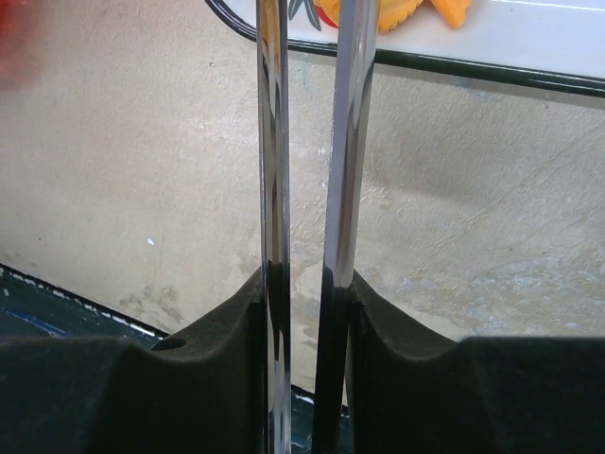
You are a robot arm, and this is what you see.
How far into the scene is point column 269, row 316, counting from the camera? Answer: Looks like 10.7 cm.
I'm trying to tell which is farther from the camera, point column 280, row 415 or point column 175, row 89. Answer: Point column 175, row 89 is the more distant one.
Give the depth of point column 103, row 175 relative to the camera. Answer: 24.6 cm from the camera.
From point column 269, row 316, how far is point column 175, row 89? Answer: They're about 14.4 cm apart.
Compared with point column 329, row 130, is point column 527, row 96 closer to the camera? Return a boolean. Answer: true
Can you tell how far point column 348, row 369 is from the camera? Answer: I'd estimate 10.0 cm.
